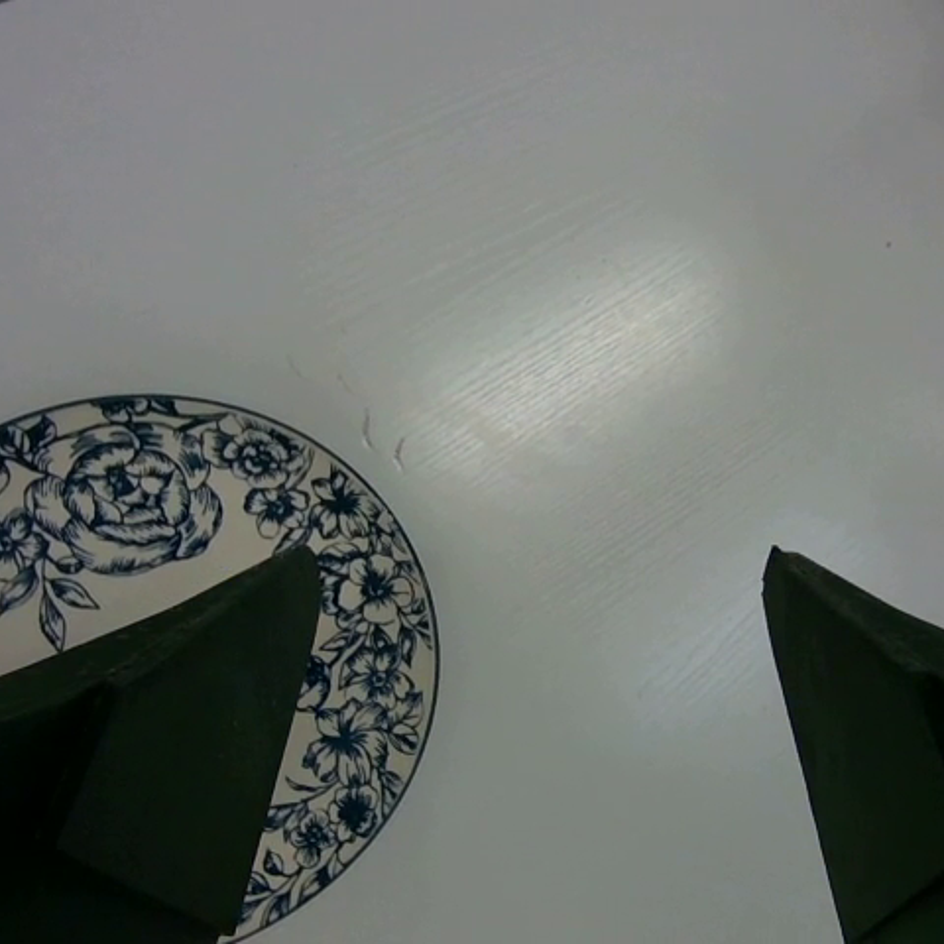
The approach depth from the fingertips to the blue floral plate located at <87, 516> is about 10 centimetres.
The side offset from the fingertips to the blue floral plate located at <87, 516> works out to 18 centimetres to the left.
